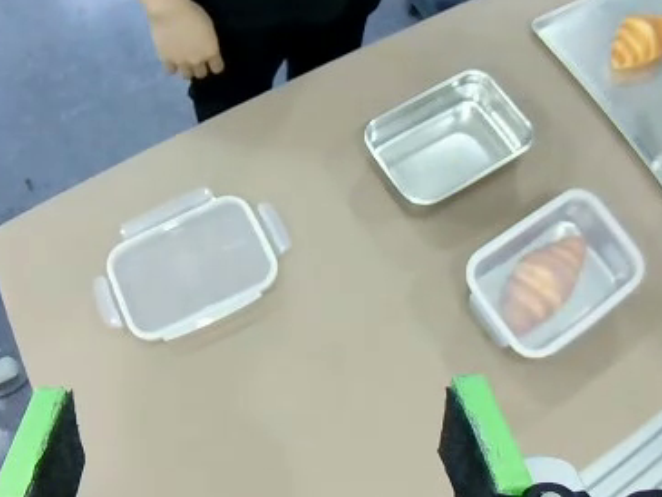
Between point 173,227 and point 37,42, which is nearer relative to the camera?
point 173,227

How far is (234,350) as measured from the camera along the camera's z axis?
2.357 feet

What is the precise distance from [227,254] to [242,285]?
0.04m

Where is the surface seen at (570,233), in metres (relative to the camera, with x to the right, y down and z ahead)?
(0.290, -0.016, 0.760)

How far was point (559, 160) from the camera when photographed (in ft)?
2.63

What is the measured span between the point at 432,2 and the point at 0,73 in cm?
144.6

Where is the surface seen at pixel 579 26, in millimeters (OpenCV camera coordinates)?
(371, -319, 883)

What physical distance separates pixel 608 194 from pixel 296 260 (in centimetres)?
40.0

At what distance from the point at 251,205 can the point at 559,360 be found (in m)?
0.40

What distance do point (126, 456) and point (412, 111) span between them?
1.714ft

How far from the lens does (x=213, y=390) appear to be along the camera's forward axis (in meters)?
0.70

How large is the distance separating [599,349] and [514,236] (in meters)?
0.17

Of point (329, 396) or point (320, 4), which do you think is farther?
point (320, 4)

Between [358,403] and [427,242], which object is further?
[427,242]

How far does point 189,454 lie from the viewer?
26.59 inches

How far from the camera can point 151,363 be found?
0.71 m

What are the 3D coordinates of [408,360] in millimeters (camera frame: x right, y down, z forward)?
(87, 122, 714)

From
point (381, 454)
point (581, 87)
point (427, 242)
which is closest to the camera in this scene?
point (381, 454)

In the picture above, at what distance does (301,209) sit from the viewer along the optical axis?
2.558 feet

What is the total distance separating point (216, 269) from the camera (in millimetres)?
746

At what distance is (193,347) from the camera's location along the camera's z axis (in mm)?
720

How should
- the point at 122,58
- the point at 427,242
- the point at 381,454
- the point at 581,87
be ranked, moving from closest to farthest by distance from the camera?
the point at 381,454 < the point at 427,242 < the point at 581,87 < the point at 122,58

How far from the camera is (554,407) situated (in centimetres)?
68.9
